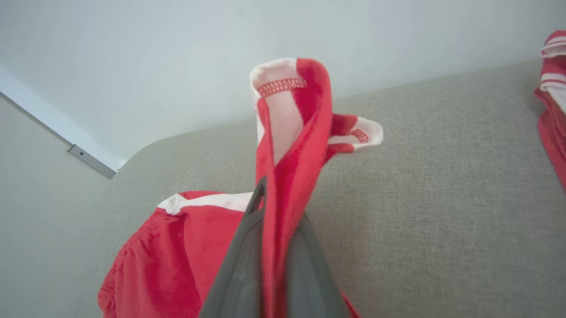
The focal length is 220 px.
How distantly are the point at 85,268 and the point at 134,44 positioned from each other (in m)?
0.458

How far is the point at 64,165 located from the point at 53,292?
90.2 centimetres

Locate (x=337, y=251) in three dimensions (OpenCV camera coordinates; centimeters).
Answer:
(4.0, 6.9, 15.7)

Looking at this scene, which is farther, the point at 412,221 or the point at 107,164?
the point at 107,164

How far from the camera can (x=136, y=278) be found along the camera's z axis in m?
0.168

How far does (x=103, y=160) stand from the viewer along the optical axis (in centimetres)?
97.5

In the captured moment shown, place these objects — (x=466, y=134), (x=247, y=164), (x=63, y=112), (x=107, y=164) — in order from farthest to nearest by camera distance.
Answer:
(x=107, y=164), (x=63, y=112), (x=247, y=164), (x=466, y=134)

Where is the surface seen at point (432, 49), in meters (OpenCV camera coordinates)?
(0.243, -0.172, 0.344)

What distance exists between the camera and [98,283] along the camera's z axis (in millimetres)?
235

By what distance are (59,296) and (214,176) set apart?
0.798 feet

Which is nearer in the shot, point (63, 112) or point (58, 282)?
point (58, 282)

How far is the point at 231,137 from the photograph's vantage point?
1.067 feet

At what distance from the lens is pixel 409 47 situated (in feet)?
1.151

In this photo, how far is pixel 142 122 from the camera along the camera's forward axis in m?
0.695

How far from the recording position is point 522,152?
0.501 ft

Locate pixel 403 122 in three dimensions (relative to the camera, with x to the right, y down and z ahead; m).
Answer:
(0.121, -0.034, 0.217)

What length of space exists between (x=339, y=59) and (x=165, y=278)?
0.404m

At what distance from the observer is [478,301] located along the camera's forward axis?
11.2 centimetres

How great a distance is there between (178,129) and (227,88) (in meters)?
0.263

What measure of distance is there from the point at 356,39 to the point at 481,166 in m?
0.290

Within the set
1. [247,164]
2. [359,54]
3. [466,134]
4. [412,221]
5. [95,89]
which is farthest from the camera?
[95,89]

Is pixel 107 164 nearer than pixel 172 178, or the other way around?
pixel 172 178

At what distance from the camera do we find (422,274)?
13.0cm
